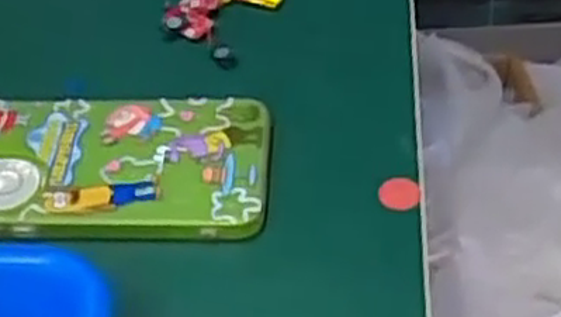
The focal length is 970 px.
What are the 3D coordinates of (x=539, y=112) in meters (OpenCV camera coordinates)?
(0.248, -0.045, 0.954)

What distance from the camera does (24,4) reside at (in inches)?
30.38

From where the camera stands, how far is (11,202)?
0.392 metres

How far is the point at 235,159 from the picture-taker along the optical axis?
40.3 cm

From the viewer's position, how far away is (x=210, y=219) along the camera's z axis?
1.252ft

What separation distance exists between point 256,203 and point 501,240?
47.6 centimetres

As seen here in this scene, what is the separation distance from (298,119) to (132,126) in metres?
0.073

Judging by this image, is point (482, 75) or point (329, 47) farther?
point (482, 75)

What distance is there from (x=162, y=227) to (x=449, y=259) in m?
0.442

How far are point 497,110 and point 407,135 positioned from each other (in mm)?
569

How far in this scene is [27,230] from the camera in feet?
1.259

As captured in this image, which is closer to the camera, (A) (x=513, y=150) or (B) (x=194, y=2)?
(B) (x=194, y=2)

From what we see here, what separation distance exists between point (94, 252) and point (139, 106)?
7.2cm

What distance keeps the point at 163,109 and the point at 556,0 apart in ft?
3.209

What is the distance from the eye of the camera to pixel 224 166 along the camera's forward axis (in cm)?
40.0

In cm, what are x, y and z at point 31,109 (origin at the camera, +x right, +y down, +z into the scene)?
(-11.2, -2.2, 42.9)

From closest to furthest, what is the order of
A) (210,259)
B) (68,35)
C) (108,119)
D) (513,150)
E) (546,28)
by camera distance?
(210,259)
(108,119)
(68,35)
(513,150)
(546,28)

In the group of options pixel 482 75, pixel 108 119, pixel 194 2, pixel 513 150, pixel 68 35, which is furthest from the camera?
pixel 482 75

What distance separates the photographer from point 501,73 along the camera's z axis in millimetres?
1023

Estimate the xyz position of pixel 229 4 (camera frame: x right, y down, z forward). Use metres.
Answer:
(-0.026, -0.077, 0.489)

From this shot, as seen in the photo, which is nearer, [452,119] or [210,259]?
[210,259]

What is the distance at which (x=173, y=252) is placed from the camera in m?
0.385

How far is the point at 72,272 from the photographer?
1.075ft
